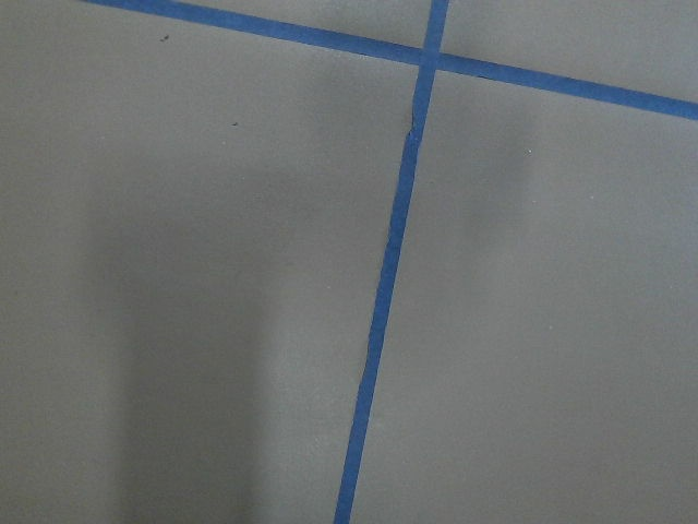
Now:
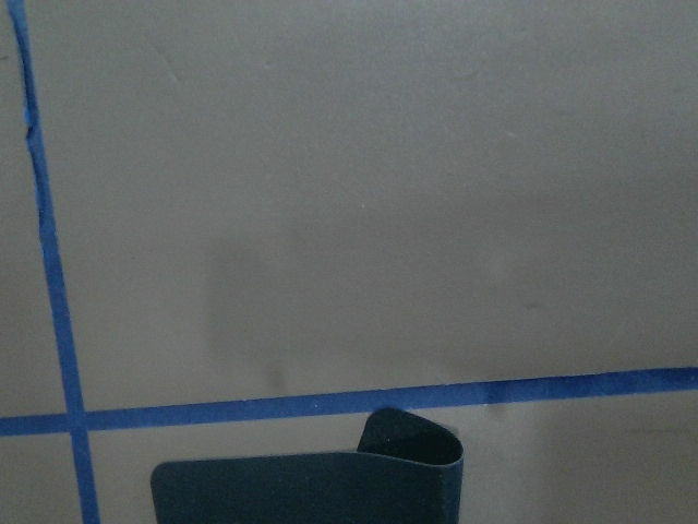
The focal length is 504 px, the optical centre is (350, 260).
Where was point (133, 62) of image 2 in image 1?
out of view
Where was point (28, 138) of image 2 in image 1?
out of view
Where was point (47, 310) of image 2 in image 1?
out of view
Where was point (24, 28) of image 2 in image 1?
out of view
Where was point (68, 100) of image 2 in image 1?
out of view
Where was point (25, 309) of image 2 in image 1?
out of view
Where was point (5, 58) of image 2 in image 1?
out of view
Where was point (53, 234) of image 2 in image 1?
out of view
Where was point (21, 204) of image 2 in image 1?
out of view
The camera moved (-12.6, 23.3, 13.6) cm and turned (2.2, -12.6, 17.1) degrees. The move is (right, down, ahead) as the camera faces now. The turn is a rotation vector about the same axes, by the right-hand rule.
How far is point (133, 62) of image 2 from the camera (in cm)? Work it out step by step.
Same point in image 1: out of view, so can't triangulate
Estimated depth ≈ 23.6 cm
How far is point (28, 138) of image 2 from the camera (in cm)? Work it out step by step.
Same point in image 1: out of view, so can't triangulate
Estimated depth ≈ 24.7 cm
